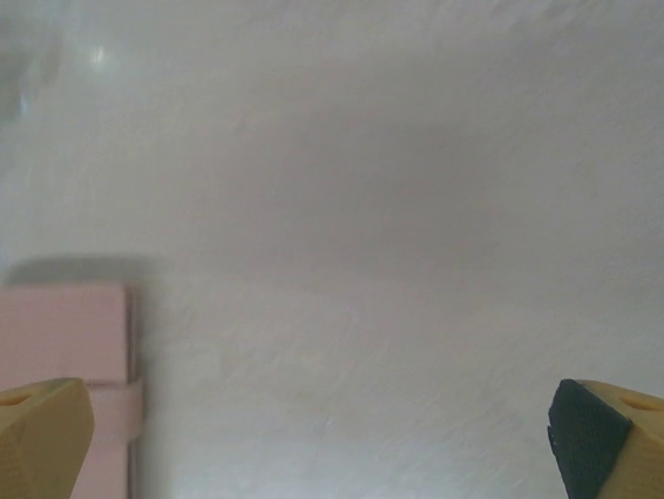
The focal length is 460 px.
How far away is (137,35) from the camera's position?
21.9 cm

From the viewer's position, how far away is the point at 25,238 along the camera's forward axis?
0.220 meters

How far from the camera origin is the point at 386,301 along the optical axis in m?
0.190

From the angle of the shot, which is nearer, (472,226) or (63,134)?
(472,226)

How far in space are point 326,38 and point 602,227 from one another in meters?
0.139

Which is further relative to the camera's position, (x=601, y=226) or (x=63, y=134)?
(x=63, y=134)

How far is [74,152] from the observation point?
8.64 inches

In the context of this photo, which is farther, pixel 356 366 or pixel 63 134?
pixel 63 134

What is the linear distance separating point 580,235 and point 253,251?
0.432 feet

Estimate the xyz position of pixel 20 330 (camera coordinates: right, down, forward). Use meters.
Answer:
(-0.143, 0.037, 0.208)

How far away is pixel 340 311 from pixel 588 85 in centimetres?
13.5

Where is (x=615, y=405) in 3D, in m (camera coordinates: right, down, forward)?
(0.048, 0.027, 0.081)

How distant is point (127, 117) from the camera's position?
216 millimetres

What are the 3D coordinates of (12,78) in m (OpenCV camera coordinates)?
(-0.165, -0.088, 0.229)

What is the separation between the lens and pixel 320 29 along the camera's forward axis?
0.204 m

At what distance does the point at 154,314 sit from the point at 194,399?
0.042 m

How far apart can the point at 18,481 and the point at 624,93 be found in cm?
22.1

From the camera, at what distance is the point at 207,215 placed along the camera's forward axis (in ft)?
0.674

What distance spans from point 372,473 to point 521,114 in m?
0.156

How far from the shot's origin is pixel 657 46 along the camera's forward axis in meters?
0.181

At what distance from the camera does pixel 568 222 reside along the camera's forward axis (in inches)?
7.13
